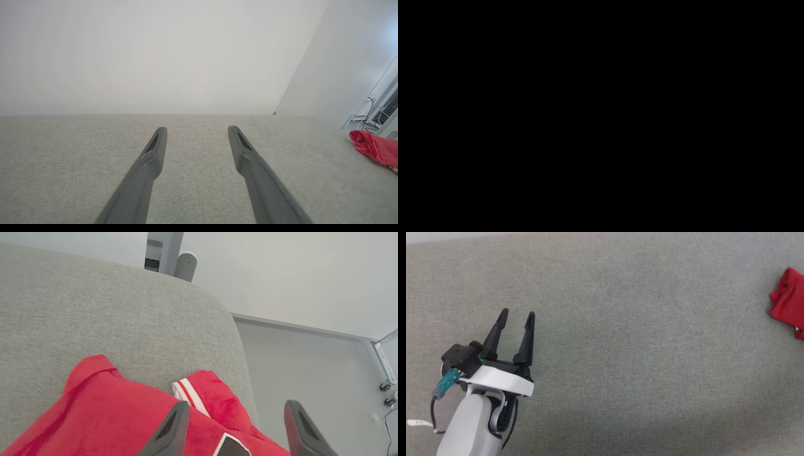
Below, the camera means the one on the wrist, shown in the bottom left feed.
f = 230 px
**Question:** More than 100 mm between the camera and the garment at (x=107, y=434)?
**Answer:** yes

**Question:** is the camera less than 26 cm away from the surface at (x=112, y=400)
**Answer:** yes

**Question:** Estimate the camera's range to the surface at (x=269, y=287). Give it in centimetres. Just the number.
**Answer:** 66.6

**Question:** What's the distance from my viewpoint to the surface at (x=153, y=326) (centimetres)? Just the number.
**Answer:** 33.4

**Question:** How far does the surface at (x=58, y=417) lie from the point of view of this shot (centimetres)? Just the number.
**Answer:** 19.2

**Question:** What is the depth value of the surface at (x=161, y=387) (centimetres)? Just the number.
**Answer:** 27.5

